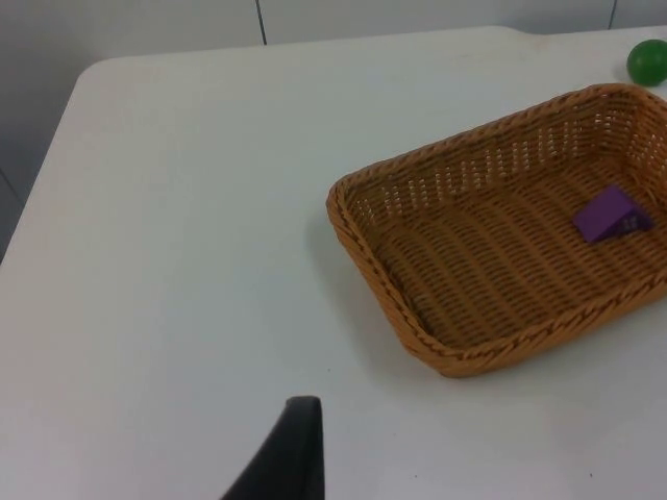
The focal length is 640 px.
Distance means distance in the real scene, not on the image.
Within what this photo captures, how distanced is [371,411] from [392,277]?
117 millimetres

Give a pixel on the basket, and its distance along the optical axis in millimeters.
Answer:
[370,281], 450 millimeters

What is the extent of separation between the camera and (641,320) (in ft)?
1.564

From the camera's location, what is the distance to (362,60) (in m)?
0.741

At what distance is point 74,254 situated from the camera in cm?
56.4

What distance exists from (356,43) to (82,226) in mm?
388

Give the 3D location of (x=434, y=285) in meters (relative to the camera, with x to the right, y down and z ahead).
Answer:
(0.076, 0.019, 0.505)

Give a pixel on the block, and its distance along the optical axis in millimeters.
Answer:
[611, 214], 510 millimeters

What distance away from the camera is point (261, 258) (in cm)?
54.4

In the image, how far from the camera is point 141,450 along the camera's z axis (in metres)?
0.436

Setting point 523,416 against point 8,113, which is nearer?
point 523,416

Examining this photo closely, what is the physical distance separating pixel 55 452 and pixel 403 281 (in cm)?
27.9

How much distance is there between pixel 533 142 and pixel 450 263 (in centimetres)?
13.3

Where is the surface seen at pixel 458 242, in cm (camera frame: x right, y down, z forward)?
(10.1, -1.6, 53.4)

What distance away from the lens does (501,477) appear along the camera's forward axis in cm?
40.6

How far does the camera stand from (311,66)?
742 millimetres

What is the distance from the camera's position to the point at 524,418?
43.1cm

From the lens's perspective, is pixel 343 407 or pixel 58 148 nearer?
pixel 343 407
